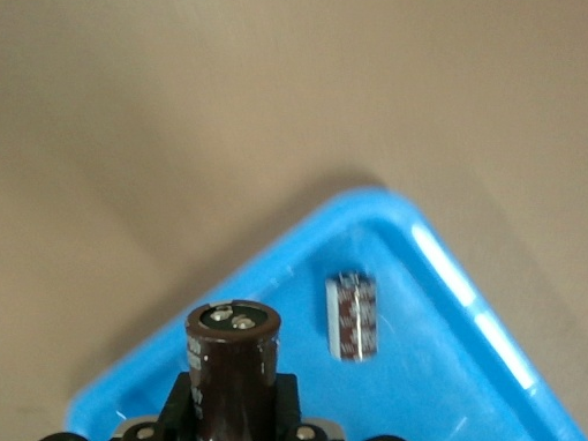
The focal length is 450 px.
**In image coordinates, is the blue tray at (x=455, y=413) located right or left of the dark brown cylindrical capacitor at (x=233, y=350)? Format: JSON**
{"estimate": "right"}

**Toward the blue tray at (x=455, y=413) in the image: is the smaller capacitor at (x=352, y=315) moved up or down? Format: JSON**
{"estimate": "down"}

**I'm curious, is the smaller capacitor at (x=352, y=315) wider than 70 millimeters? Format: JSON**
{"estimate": false}

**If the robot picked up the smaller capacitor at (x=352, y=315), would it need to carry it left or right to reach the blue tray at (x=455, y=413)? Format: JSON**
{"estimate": "right"}

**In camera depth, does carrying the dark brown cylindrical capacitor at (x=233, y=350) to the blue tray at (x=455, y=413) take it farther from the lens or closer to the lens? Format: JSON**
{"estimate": "farther"}

